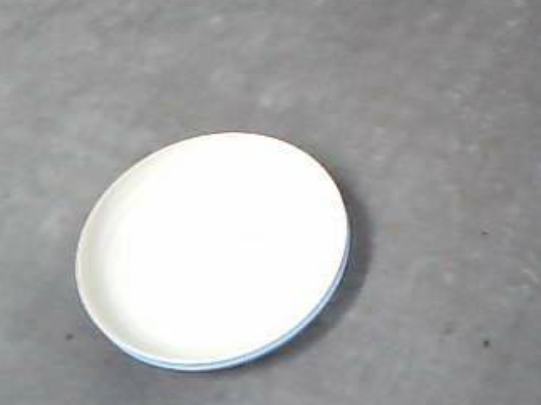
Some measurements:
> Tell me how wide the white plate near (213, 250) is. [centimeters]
20.1cm.
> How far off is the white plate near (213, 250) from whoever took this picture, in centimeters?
56.7cm.
